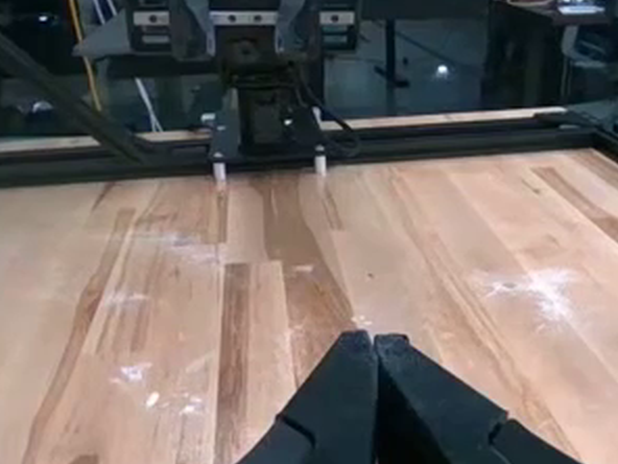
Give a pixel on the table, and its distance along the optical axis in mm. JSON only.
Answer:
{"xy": [556, 293], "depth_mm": 468}

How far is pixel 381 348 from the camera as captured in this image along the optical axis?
99 millimetres

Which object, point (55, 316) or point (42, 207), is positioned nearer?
point (55, 316)

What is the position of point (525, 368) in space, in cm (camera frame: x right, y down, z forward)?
(12.6, 8.0, 39.1)

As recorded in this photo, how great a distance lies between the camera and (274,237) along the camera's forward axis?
579 mm

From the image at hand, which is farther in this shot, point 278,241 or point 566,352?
point 278,241

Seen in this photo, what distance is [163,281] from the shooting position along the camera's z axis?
0.511 meters

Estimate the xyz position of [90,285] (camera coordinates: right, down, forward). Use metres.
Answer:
(-0.165, 0.040, 0.512)

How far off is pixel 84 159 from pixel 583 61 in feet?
7.565

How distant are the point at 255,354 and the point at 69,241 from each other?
0.252 m

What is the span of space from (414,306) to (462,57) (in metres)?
3.061

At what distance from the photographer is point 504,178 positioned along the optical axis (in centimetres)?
68.5

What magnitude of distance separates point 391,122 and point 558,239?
345mm

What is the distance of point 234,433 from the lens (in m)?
0.352

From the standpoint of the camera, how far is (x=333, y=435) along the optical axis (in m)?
0.070

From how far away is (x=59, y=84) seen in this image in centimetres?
73.1

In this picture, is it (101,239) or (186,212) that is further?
(186,212)

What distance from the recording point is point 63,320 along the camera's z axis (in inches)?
18.31
